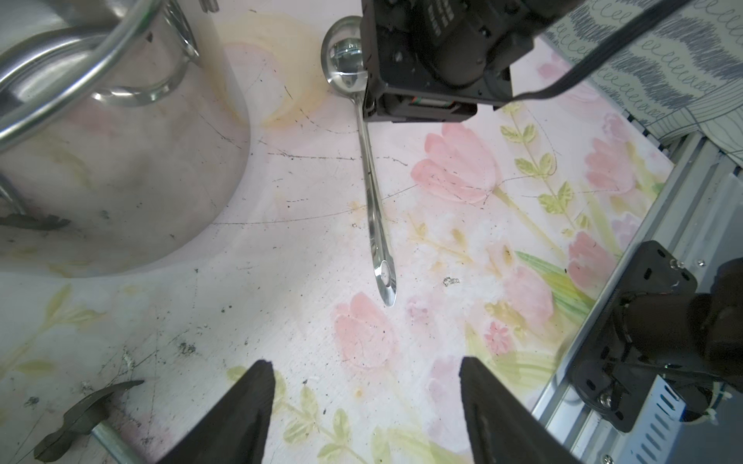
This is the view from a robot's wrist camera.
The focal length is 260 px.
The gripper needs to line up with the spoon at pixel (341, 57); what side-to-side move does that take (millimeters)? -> 27 left
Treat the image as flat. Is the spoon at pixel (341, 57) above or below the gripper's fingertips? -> above
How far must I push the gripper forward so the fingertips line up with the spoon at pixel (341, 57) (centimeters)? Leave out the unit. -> 27.6
